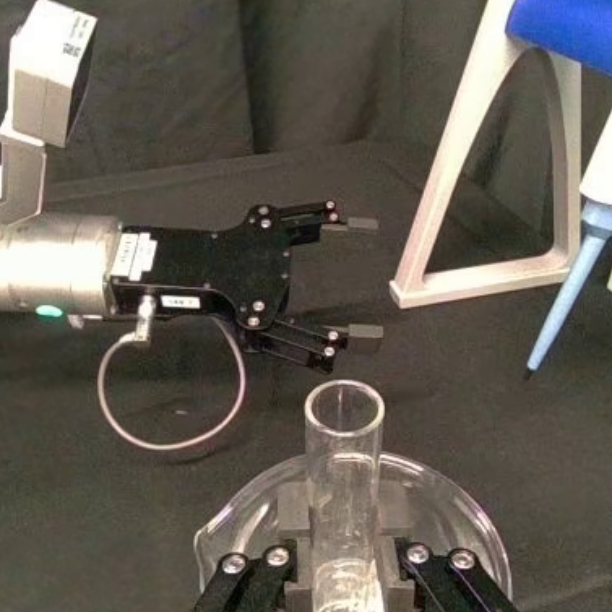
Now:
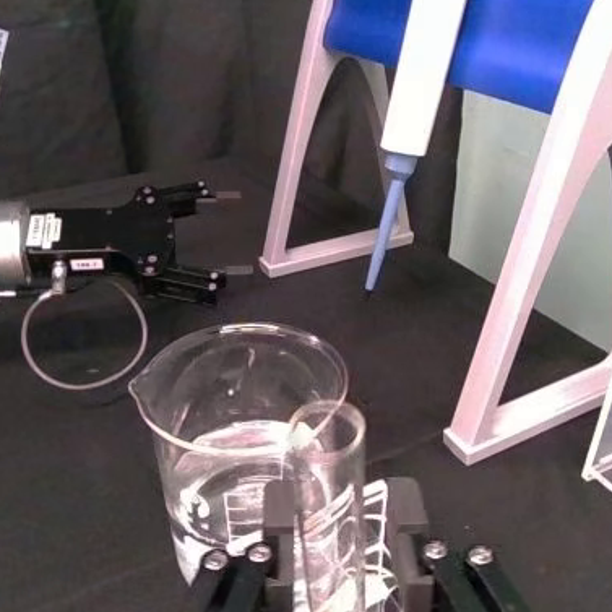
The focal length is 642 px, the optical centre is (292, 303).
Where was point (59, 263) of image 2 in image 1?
[147, 299]
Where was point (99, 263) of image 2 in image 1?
[195, 302]
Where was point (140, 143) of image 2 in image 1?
[270, 120]
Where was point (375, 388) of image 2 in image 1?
[522, 492]
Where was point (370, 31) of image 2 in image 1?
[580, 20]
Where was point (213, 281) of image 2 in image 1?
[331, 343]
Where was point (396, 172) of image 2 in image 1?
[597, 228]
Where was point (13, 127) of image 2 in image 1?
[136, 97]
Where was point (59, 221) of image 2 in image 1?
[154, 244]
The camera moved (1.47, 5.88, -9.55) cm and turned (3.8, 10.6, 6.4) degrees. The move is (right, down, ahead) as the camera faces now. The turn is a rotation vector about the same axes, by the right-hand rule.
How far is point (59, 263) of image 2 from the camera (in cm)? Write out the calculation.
Same point in image 1: (147, 299)
Lens distortion: small
Corrected for the turn = (147, 299) rotated by (-3.8, -10.6, -6.4) degrees = (18, 367)
Shift in y = 367 - 263 = 104 px
Pixels from centre = 367 - 303 = 64 px
Depth = (focal length · move down - pixels from centre · move ahead) / shift = (642 · 5.88 - 64 · (-9.55)) / 104 = (3774.96 - (-611.2)) / 104 = 4386.16 / 104 = 42.2 cm
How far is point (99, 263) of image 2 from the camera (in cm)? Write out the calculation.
Same point in image 1: (195, 302)
Lens distortion: small
Corrected for the turn = (195, 302) rotated by (-3.8, -10.6, -6.4) degrees = (71, 364)
Shift in y = 364 - 263 = 101 px
Pixels from centre = 364 - 303 = 61 px
Depth = (focal length · move down - pixels from centre · move ahead) / shift = (642 · 5.88 - 61 · (-9.55)) / 101 = (3774.96 - (-582.55)) / 101 = 4357.51 / 101 = 43.1 cm
